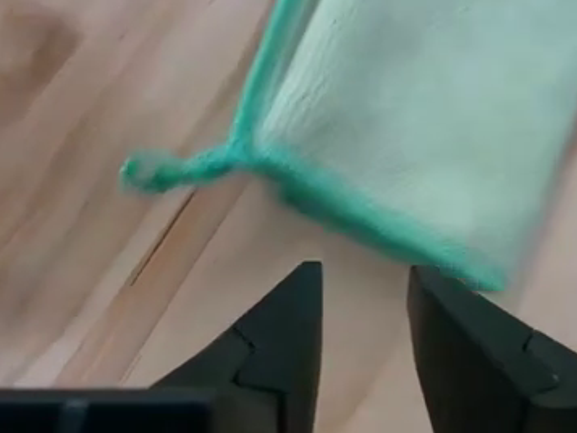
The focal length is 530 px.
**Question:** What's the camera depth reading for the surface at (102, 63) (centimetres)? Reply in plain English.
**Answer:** The distance from the camera to the surface at (102, 63) is 13.8 centimetres.

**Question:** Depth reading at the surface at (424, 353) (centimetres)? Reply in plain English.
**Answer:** The surface at (424, 353) is at a depth of 8.6 centimetres.

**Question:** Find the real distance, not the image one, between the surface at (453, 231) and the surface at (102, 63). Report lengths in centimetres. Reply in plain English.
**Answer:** The vector from the surface at (453, 231) to the surface at (102, 63) has a length of 12.2 centimetres.

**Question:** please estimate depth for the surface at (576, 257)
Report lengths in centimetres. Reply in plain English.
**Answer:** The camera sees the surface at (576, 257) at a depth of 20.2 centimetres.

